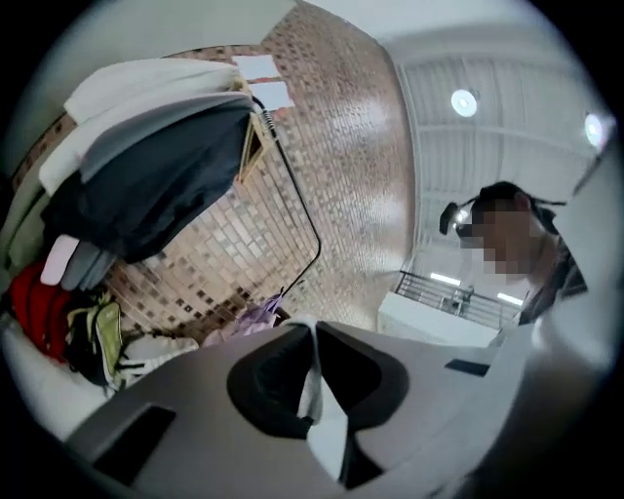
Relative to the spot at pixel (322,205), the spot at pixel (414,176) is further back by 6.8 feet.
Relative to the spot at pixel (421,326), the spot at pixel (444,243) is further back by 4.9 feet.
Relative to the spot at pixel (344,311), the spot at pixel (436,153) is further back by 2.7 feet.
